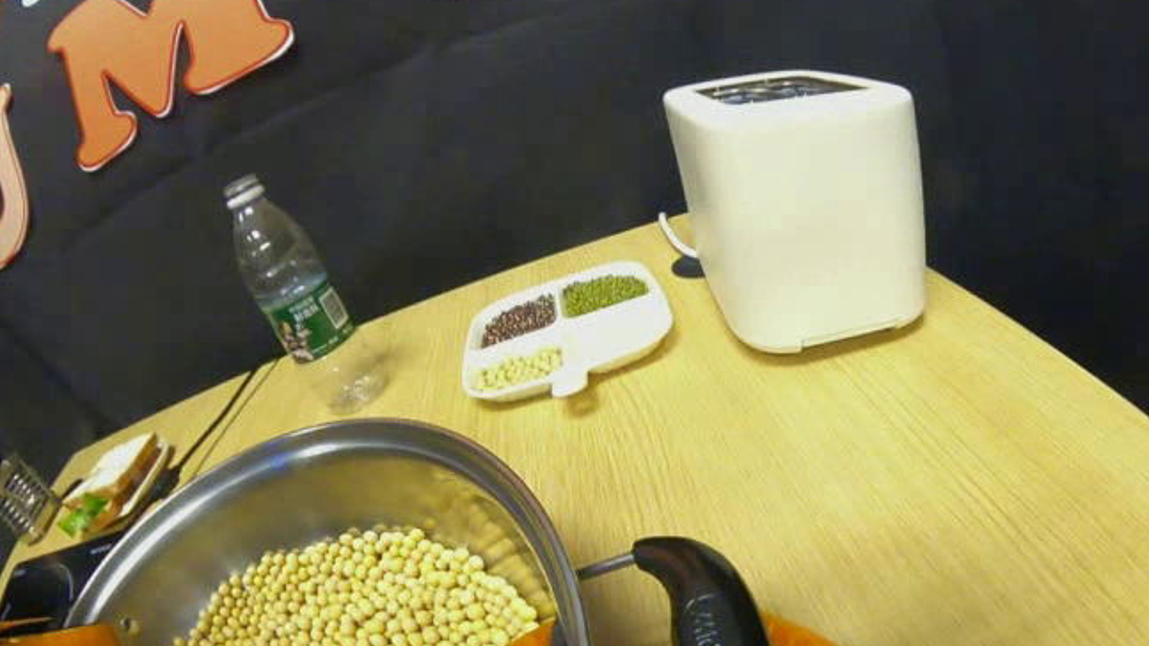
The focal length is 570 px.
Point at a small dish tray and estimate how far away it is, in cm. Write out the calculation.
Pixel: (611, 336)
Edge pixels: (463, 370), (666, 302)
Apparent span = √((666 - 463)² + (370 - 302)²) = 214 px
Actual span ≈ 16.4 cm
Distance from the camera = focal length · actual span / apparent span = 570 · 16.4 / 214 = 43.7 cm
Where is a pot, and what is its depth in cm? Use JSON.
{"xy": [343, 474], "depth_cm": 23.7}
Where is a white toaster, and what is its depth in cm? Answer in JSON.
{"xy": [801, 167], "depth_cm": 26.0}
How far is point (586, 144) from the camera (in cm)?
64.5
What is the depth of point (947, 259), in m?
0.81
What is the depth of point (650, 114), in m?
0.64
